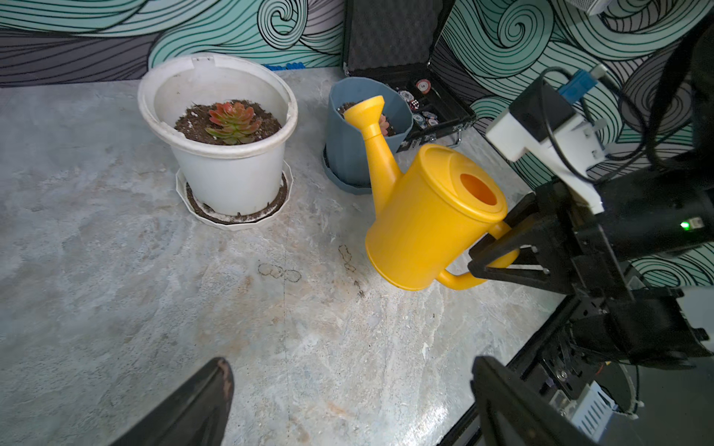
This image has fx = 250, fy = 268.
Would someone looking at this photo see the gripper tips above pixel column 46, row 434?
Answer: Yes.
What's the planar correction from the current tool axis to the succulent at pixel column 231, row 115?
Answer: The gripper should go 15.2 centimeters left and 6.3 centimeters up.
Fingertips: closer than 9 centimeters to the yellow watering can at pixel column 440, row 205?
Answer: no
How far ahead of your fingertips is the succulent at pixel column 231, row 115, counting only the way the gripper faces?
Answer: It's 28.0 centimeters.
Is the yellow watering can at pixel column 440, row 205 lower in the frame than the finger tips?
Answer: No.
